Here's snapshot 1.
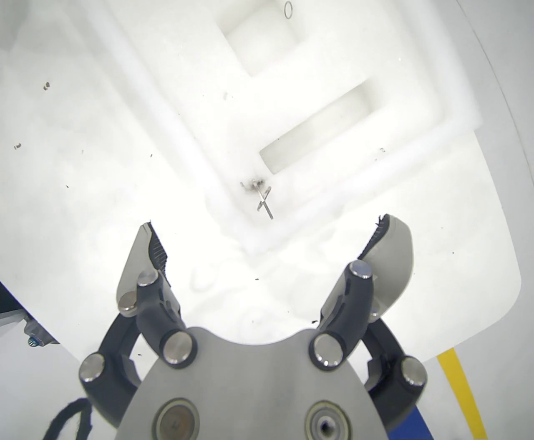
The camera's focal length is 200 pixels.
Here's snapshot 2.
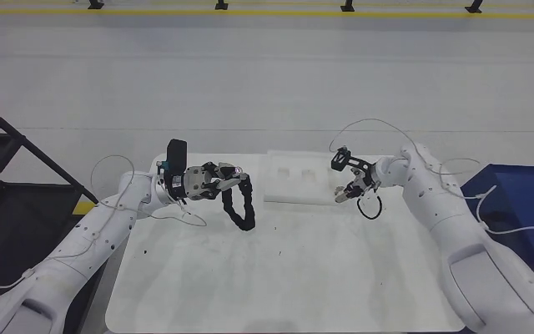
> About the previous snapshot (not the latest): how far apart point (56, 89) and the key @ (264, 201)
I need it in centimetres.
23.8 centimeters
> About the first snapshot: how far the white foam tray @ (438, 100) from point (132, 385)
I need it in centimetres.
23.4 centimeters
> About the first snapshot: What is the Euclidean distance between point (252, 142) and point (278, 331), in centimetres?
22.3 centimeters
